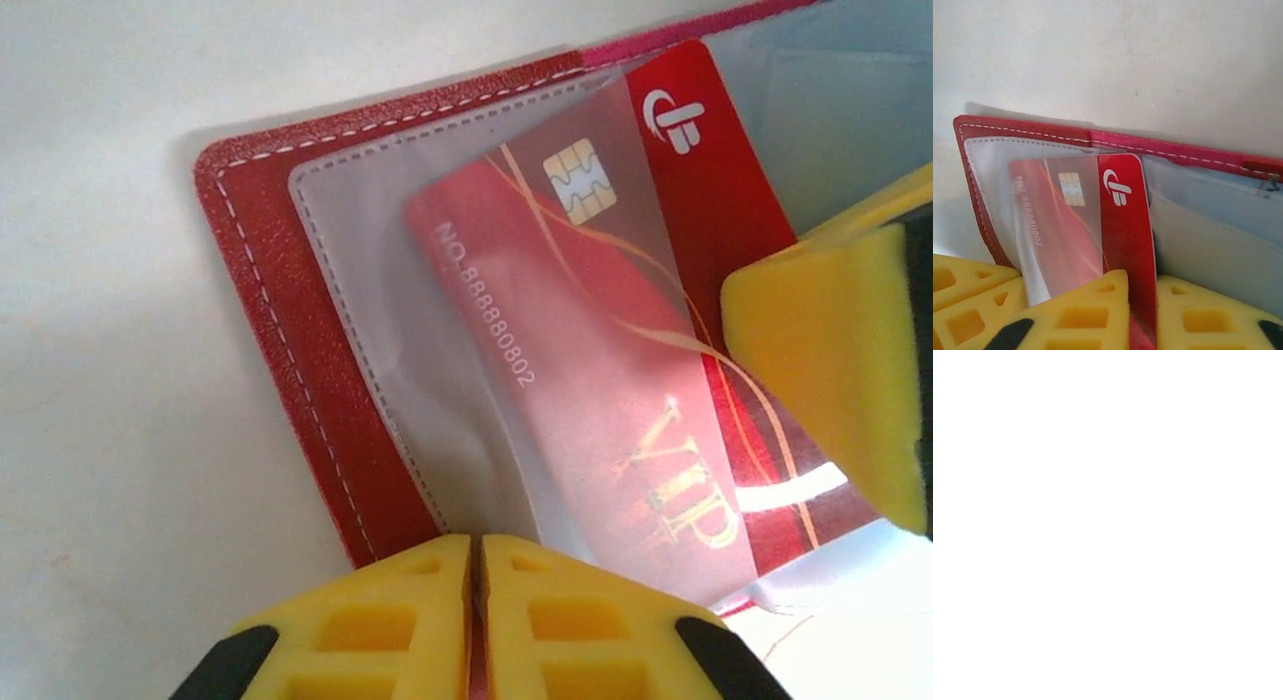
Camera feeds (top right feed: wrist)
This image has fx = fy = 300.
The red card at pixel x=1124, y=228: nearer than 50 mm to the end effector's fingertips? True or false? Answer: true
